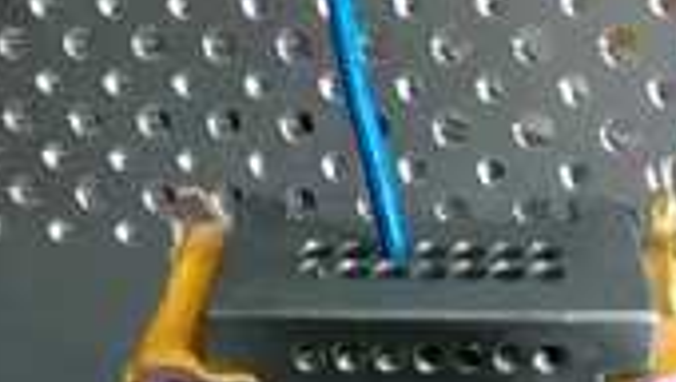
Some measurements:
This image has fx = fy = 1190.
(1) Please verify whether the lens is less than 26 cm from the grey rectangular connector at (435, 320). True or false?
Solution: True
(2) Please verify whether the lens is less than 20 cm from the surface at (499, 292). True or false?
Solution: True
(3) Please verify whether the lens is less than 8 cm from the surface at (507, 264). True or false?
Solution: False
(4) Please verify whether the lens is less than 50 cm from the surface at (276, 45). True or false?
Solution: True
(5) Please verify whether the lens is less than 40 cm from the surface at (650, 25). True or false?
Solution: True
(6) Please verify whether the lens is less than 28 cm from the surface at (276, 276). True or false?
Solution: True
